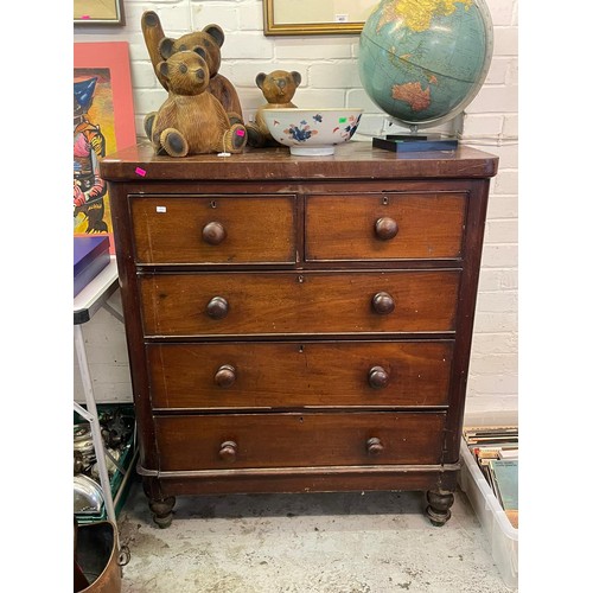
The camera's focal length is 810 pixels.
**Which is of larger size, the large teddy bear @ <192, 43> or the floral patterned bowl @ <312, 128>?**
The large teddy bear.

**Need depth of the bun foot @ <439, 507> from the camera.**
Roughly 8 feet.

